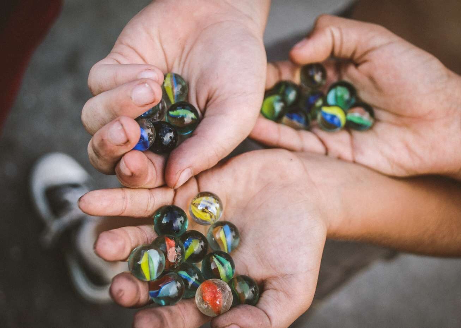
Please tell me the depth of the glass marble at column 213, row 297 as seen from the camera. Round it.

About 24 centimeters

